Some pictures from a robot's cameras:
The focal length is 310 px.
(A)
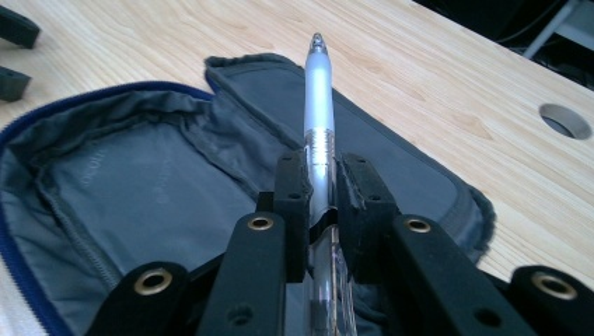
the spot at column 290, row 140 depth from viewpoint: 7.2 inches.
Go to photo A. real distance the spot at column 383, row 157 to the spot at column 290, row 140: 2.6 inches.
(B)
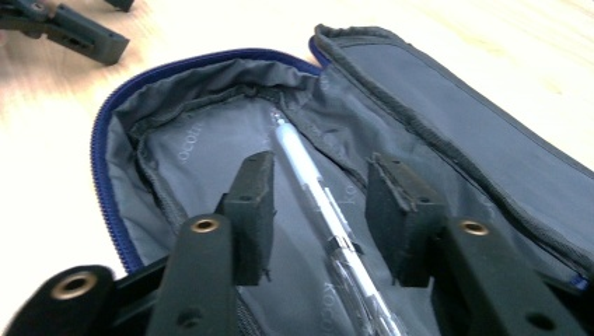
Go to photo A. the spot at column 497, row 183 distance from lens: 9.3 inches.
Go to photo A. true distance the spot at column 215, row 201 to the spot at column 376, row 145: 4.5 inches.
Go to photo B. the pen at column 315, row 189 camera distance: 6.3 inches.
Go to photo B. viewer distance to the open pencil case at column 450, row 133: 6.2 inches.
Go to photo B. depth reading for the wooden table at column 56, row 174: 6.4 inches.
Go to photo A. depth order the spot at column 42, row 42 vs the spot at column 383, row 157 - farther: The spot at column 42, row 42.
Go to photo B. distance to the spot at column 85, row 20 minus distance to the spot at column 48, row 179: 1.0 inches.
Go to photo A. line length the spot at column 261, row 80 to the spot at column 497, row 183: 7.9 inches.
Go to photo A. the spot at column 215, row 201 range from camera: 7.3 inches.
